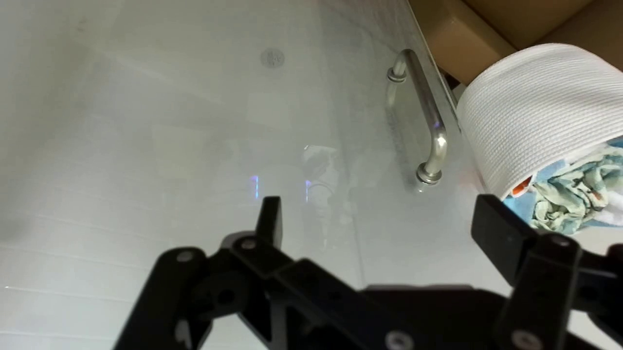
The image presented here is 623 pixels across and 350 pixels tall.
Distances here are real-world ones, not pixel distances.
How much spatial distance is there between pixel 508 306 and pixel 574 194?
0.855 meters

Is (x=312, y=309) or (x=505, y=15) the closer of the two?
(x=312, y=309)

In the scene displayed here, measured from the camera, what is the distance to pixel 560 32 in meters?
1.075

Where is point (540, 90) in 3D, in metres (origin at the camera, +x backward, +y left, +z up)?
(-0.767, -0.488, 0.183)

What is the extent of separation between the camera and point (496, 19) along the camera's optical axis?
101.7 cm

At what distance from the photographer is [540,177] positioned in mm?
728

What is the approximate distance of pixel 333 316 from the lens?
0.078 meters

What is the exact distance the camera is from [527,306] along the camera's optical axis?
81 millimetres

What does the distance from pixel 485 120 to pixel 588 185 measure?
0.248 metres

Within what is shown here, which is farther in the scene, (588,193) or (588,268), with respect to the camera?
(588,193)

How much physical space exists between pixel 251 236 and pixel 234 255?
0.035 ft

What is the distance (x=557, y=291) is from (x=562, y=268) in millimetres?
13

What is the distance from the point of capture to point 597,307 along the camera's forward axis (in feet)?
0.375

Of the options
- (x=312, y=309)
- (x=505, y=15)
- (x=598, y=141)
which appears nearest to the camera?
(x=312, y=309)

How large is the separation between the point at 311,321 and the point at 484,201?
10.3 centimetres

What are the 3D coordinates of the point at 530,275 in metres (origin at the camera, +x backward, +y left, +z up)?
(-0.093, -0.057, -0.026)

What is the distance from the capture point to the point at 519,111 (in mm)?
779

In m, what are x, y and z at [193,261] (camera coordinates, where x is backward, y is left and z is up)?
(-0.106, 0.036, -0.026)

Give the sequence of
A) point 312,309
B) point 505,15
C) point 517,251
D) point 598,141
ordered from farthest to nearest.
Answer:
point 505,15 > point 598,141 > point 517,251 > point 312,309

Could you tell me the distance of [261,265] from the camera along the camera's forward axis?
0.106m

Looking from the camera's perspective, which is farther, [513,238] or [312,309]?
[513,238]

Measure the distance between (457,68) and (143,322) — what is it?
3.099ft

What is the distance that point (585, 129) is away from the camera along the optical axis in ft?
2.192
